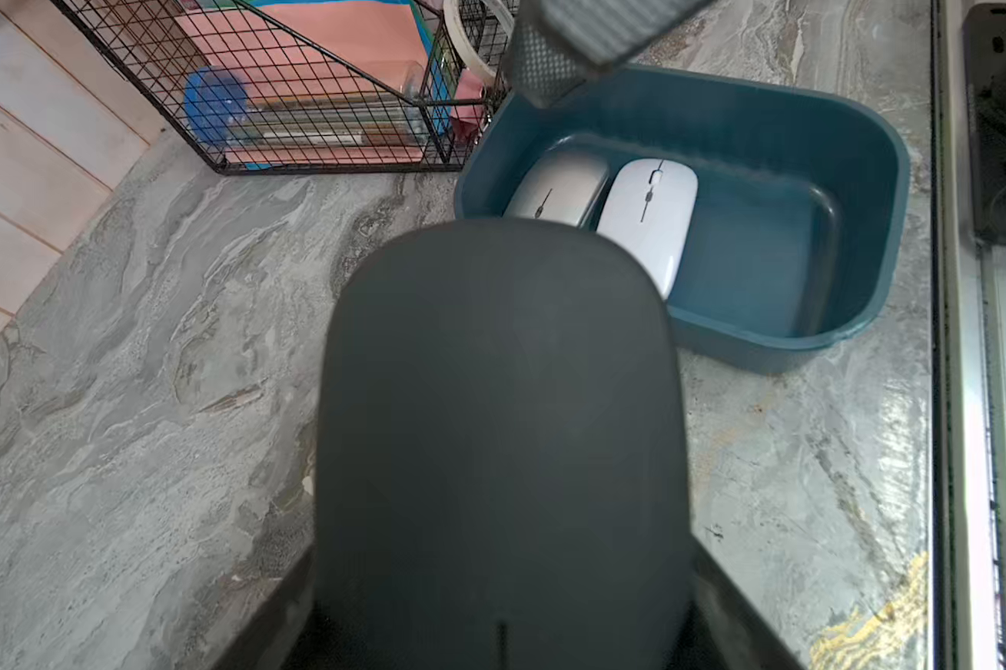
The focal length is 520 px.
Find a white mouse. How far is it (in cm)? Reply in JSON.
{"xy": [655, 190], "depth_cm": 34.5}
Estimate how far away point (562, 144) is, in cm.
41.5
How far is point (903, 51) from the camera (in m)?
0.392
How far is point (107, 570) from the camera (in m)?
0.332
